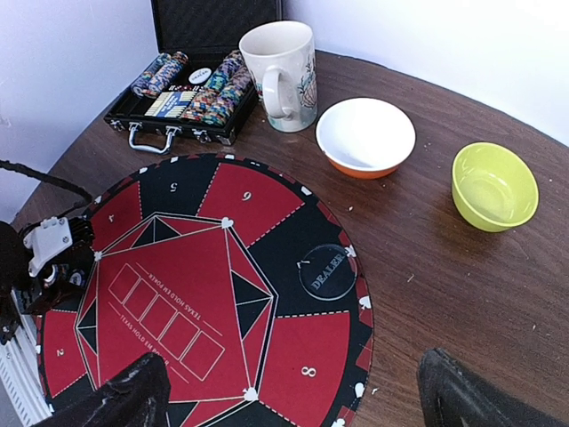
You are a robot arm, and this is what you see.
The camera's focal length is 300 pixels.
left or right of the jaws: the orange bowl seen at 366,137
right
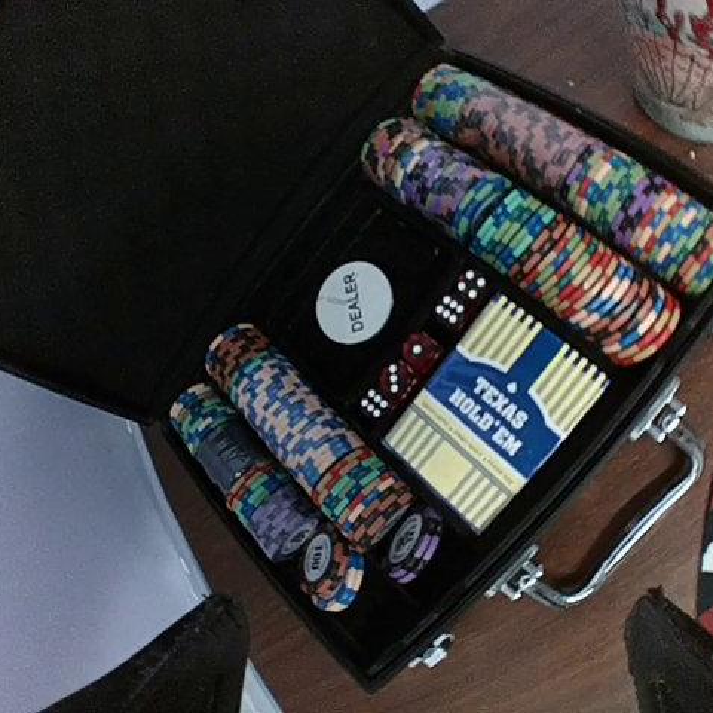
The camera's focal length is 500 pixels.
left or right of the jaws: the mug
right
